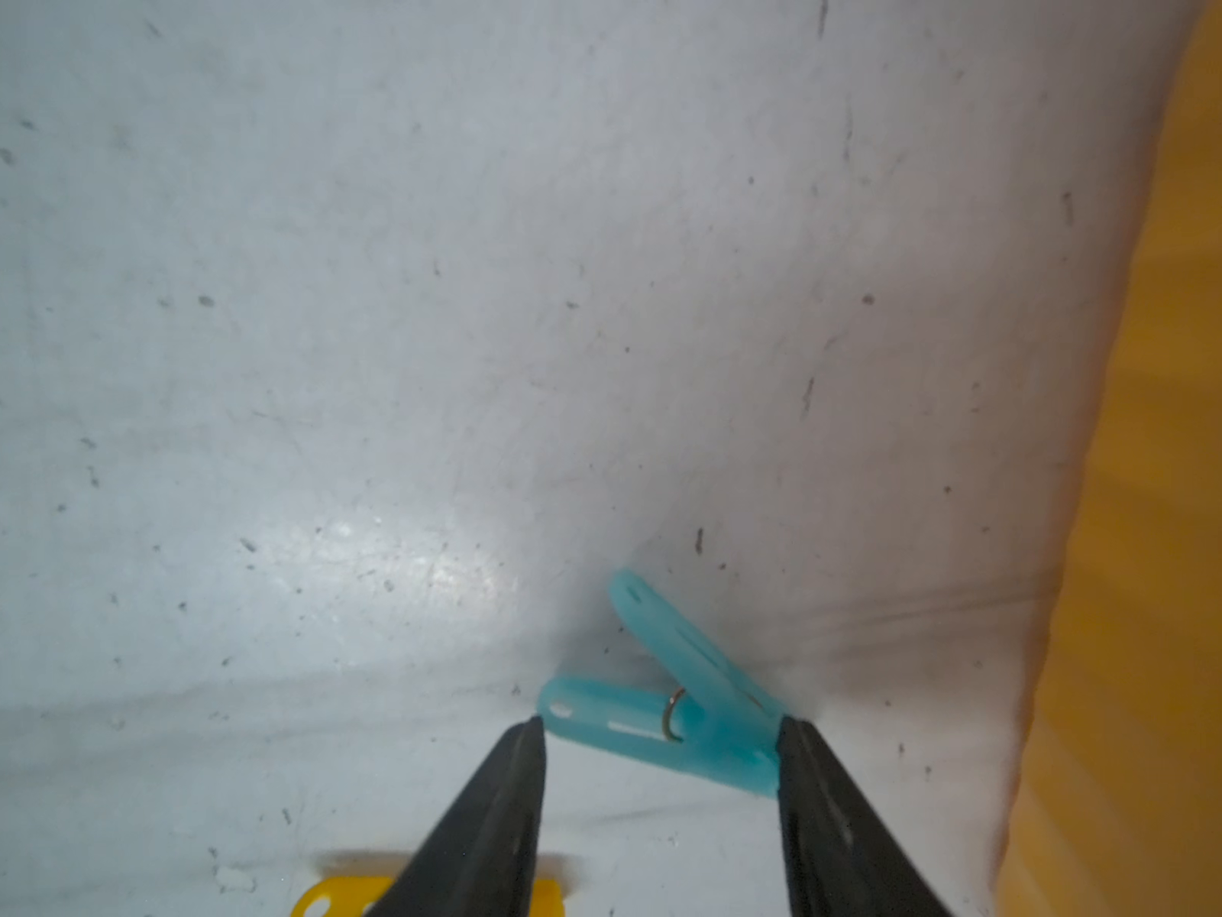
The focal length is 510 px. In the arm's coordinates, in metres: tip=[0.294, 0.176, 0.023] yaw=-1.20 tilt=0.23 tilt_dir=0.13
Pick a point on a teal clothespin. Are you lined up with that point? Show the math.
Teal clothespin: pixel (709, 684)
Going straight down, the gripper lands at: (665, 720)
Offset right in the picture ≈ 0.008 m
Offset up in the picture ≈ 0.008 m
Picture right, in the arm's axes = (cos(yaw), sin(yaw)) = (cos(-1.20), sin(-1.20)) = (0.362, -0.932)
Picture up, in the arm's axes = (-sin(yaw), cos(yaw)) = (0.932, 0.362)
Move = offset right × picture right + offset up × picture up = 0.008 × (0.362, -0.932) + 0.008 × (0.932, 0.362) = (0.010, -0.005) m
New position = tip + move = (0.294, 0.176) + (0.010, -0.005) = (0.304, 0.171) m
Distance to move = √(0.010² + (-0.005)²) = 0.011 m
Lined up (within 0.02 m)? 0.011 < 0.02, so yes
